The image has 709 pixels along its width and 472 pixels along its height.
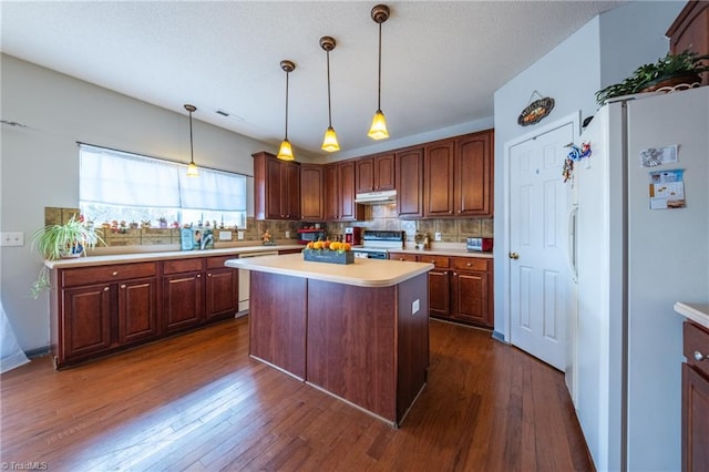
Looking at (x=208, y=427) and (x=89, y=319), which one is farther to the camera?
(x=89, y=319)

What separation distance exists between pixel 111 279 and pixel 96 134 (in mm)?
1589

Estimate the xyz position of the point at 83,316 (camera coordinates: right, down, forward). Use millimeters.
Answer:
(-2397, 711, 2295)

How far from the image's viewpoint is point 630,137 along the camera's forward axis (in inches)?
43.2

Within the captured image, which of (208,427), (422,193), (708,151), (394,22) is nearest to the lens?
(708,151)

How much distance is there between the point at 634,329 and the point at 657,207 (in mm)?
519

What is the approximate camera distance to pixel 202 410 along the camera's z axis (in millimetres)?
1725

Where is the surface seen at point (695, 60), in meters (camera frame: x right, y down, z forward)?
(1.54, -0.79, 1.17)

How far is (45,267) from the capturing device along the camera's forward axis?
244 centimetres

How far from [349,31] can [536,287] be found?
2706 millimetres

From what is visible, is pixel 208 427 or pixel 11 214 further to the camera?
pixel 11 214

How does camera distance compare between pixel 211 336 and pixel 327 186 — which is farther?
pixel 327 186

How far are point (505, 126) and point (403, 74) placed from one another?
1200 millimetres

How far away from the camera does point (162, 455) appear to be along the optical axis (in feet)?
4.52

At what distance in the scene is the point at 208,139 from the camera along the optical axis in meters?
3.72

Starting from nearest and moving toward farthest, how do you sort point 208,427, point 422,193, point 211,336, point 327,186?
1. point 208,427
2. point 211,336
3. point 422,193
4. point 327,186

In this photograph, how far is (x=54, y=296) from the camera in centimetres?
230

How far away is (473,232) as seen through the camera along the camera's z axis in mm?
3709

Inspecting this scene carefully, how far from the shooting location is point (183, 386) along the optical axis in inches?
78.4

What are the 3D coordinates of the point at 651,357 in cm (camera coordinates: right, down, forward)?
(124, 50, 108)

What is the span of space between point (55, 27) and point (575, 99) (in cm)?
399

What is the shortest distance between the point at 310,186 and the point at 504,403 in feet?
13.6

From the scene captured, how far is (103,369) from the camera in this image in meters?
2.23
